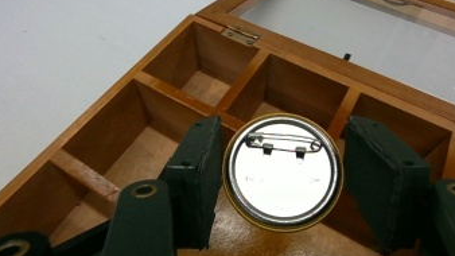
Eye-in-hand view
Q1. More than 64 mm wide: is that true of the round pin badge?
A1. No

